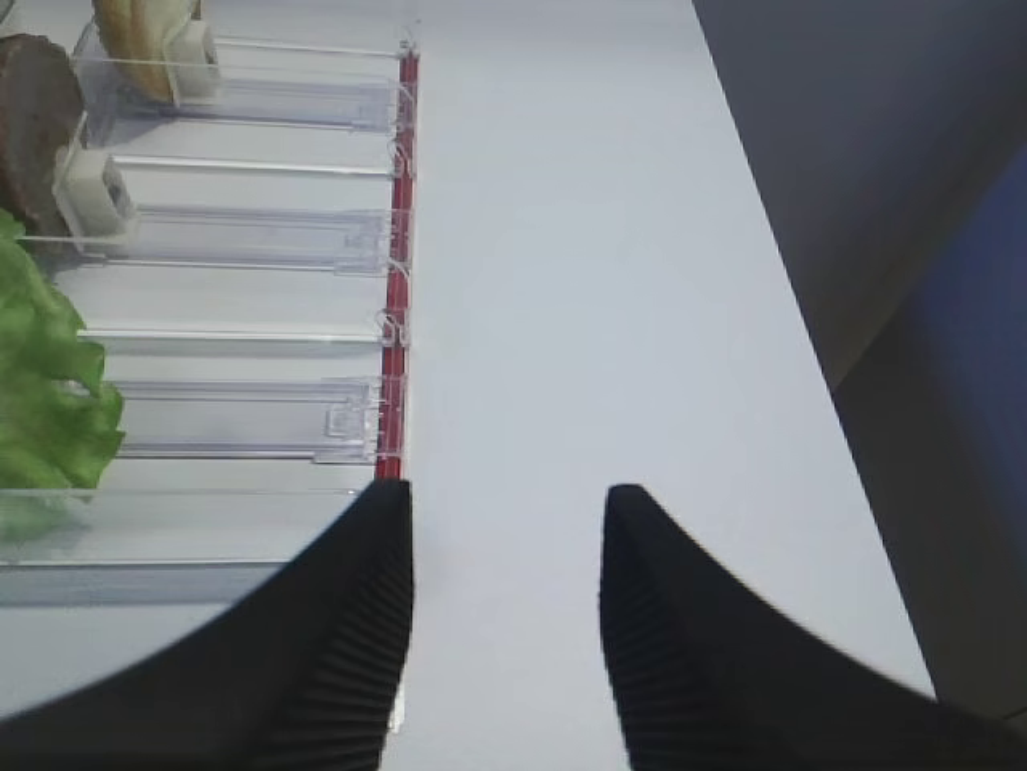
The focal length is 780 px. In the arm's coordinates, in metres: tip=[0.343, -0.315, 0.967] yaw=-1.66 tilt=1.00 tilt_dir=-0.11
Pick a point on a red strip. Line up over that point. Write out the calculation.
Red strip: pixel (397, 296)
Going straight down, the gripper lands at: (491, 741)
Error right in the picture ~ -0.051 m
Error up in the picture ~ 0.194 m
Picture right, in the arm's axes = (cos(yaw), sin(yaw)) = (cos(-1.66), sin(-1.66)) = (-0.089, -0.996)
Picture up, in the arm's axes = (-sin(yaw), cos(yaw)) = (0.996, -0.089)
Move = error right * picture right + error up * picture up = -0.051 * (-0.089, -0.996) + 0.194 * (0.996, -0.089) = (0.198, 0.034) m
Goal = tip + move = (0.343, -0.315) + (0.198, 0.034) = (0.541, -0.281) m
Length of the move = sqrt(0.198**2 + 0.034**2) = 0.201 m
Lined up before the move (within 0.02 m)? 0.201 >= 0.02, so no
